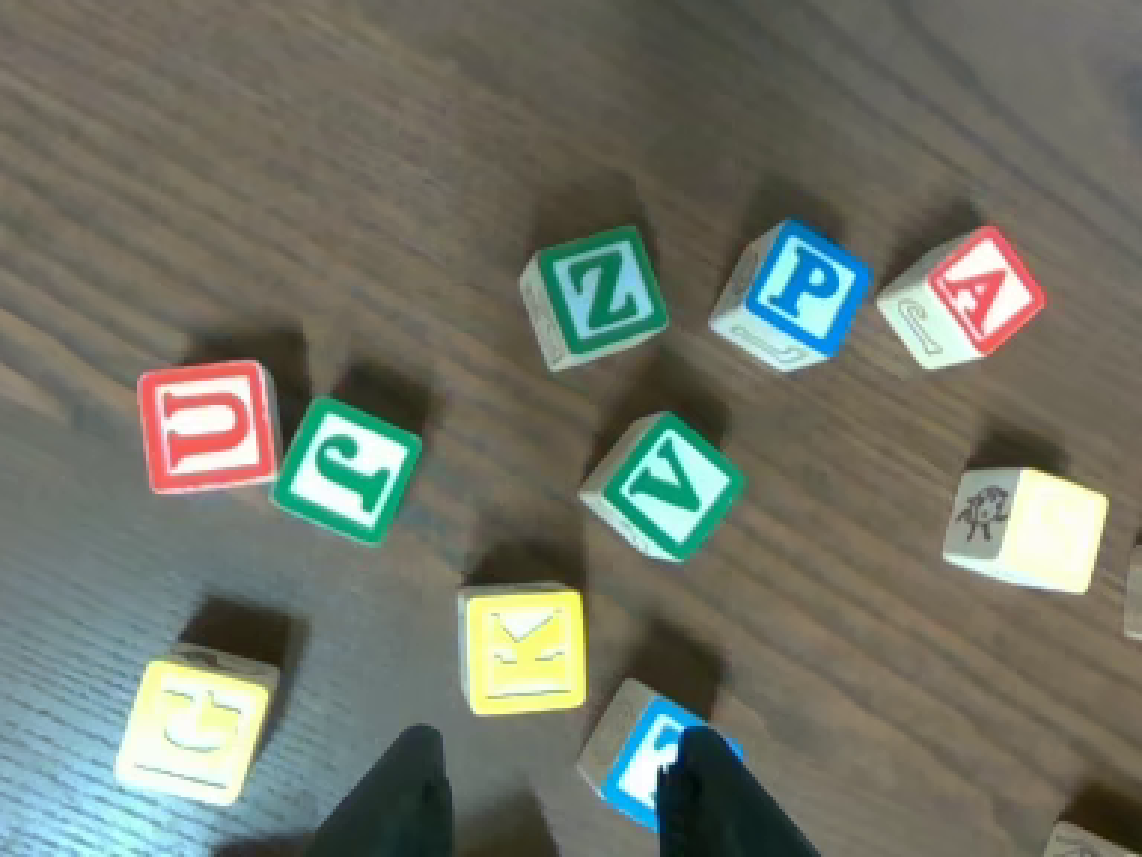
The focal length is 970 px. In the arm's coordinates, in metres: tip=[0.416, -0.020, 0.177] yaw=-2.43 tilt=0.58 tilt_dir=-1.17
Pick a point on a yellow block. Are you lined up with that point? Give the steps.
Yellow block: at (524, 629)
Where the gripper would land: (414, 615)
Gap right in the image ≈ 0.026 m
Gap up in the image ≈ -0.002 m
Image right, in the arm's axes = (cos(yaw), sin(yaw)) = (cos(-2.43), sin(-2.43)) = (-0.757, -0.653)
Image up, in the arm's axes = (-sin(yaw), cos(yaw)) = (0.653, -0.757)
Move = gap right × image right + gap up × image up = 0.026 × (-0.757, -0.653) + (-0.002) × (0.653, -0.757) = (-0.021, -0.015) m
Target = tip + move = (0.416, -0.020) + (-0.021, -0.015) = (0.395, -0.035) m
Length of the move = √((-0.021)² + (-0.015)²) = 0.026 m
Lined up (within 0.02 m)? 0.026 ≥ 0.02, so no
